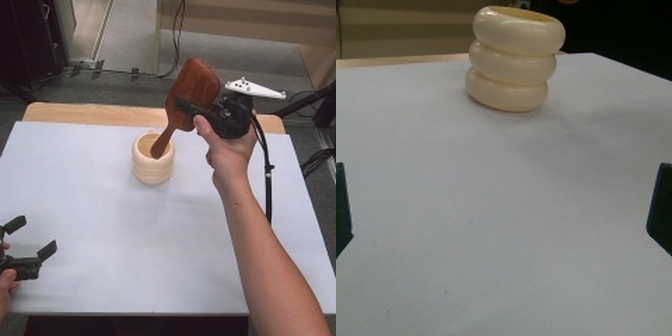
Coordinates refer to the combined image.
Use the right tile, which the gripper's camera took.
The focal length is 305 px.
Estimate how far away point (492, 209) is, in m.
0.215
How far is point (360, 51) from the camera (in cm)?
148.7
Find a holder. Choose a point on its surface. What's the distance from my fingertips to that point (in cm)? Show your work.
Where the fingertips would meet: at (493, 173), depth ≈ 11.2 cm
Holder: at (514, 59), depth ≈ 31.9 cm
Forward = object depth − fingertip depth = 31.9 − 11.2 = 20.7 cm
Right of the fingertips ≈ 4.1 cm
Down from the fingertips ≈ -11.6 cm
Distance = √(forward² + right² + down²) = √(20.7² + 4.1² + (-11.6)²) = 24.1 cm
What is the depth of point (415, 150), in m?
0.264
